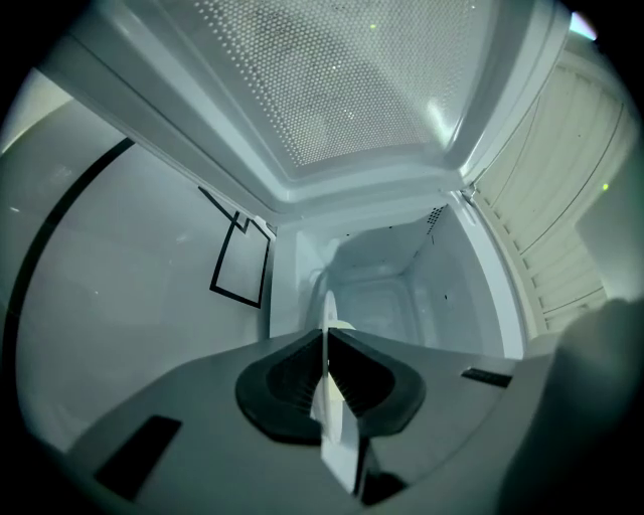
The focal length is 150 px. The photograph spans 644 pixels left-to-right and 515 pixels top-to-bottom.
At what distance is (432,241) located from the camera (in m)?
0.188

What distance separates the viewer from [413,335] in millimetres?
292

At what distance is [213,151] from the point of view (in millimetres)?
72

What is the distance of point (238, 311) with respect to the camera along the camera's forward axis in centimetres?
12.7

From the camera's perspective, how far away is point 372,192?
0.133m

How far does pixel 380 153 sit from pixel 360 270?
278 mm

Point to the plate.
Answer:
[328,312]

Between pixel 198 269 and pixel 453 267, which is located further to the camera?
pixel 453 267

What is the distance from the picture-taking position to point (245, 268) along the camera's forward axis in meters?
0.148

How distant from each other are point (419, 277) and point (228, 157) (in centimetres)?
33.1

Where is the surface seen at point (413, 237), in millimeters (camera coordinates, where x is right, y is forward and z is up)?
(134, 207, 27)

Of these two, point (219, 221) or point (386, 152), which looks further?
point (219, 221)

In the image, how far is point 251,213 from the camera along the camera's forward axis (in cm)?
14.1

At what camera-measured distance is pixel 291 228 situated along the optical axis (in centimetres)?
17.4

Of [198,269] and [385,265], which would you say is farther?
[385,265]

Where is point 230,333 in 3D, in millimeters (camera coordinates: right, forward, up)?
(-79, 111, -66)

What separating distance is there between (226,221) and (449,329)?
0.330 meters

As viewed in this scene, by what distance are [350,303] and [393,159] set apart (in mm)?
328
